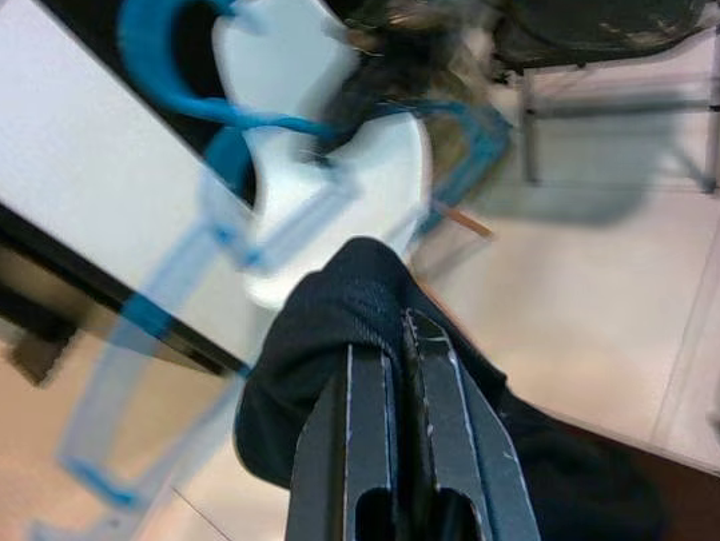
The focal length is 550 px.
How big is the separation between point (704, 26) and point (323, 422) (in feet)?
3.327

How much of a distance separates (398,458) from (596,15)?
40.77 inches

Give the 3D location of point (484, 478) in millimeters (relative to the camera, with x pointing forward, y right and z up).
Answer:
(73, 17, -28)

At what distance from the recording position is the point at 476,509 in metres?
0.069

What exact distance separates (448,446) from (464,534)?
0.011 metres

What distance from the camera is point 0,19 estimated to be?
84.7 cm

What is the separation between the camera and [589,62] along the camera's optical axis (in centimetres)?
90.3

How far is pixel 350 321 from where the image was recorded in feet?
0.313

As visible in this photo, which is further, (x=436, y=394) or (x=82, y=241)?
(x=82, y=241)

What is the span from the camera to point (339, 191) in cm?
103.0

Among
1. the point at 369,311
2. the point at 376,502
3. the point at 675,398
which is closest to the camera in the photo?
the point at 376,502

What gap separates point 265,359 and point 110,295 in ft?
3.277

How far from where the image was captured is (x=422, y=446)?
3.02 inches

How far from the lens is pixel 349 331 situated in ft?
0.308

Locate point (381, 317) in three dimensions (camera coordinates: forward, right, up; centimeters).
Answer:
(9.8, 0.4, -0.8)

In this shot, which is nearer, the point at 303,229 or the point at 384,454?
the point at 384,454

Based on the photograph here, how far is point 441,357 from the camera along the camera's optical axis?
0.090m
